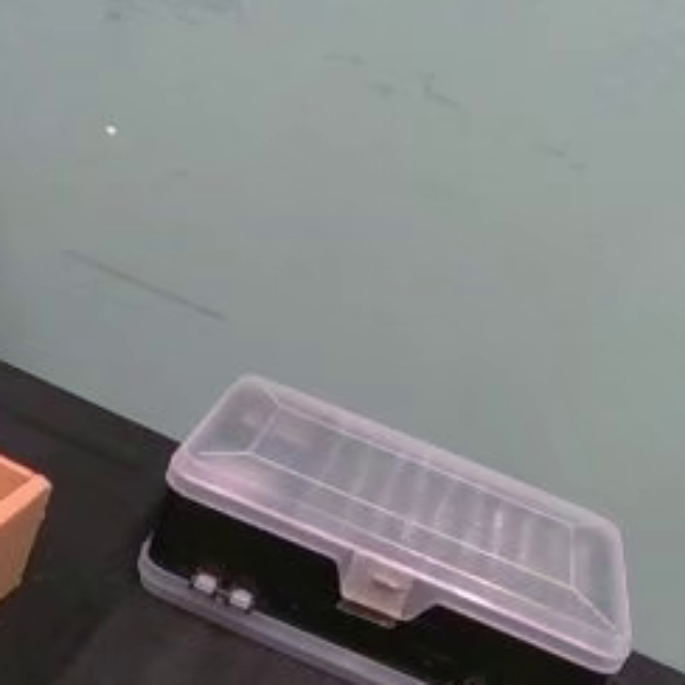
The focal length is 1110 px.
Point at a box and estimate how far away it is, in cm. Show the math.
Location: (380, 557)
Endpoints: (170, 472), (623, 660)
Span in pixels = sqrt((623 - 170)**2 + (660 - 472)**2) = 490 px
Physical span ~ 15.8 cm
Depth = focal length * physical span / span in pixels = 1110 * 15.8 / 490 = 35.8 cm
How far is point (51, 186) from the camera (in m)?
0.748
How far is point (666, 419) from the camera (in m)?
0.667
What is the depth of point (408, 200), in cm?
67.2
